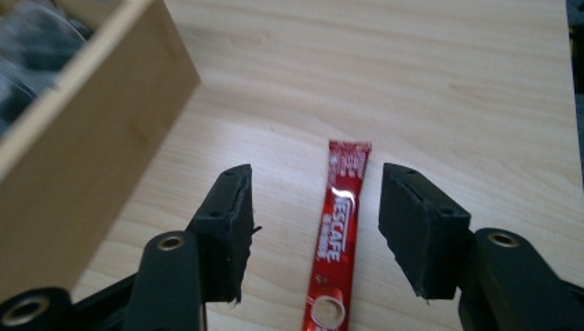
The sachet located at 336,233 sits 16.1 cm from the camera.
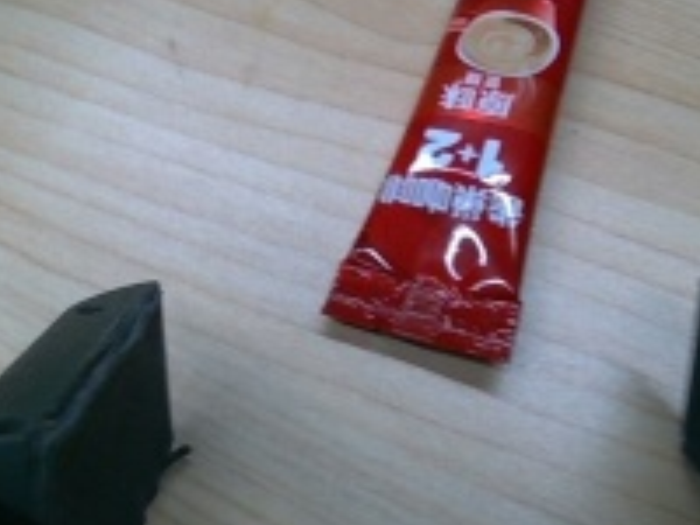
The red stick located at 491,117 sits 11.7 cm from the camera.
